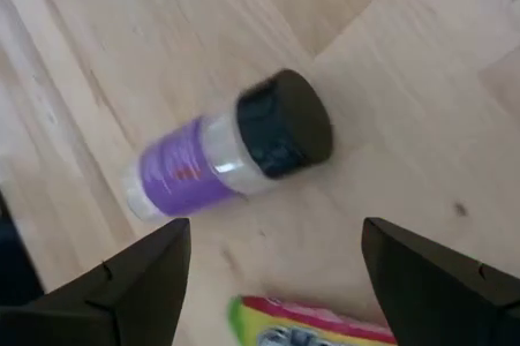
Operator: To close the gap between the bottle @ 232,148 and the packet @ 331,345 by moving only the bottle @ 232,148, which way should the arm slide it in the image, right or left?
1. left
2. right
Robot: 2.
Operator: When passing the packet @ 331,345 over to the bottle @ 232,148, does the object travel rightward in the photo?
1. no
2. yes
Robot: 1.
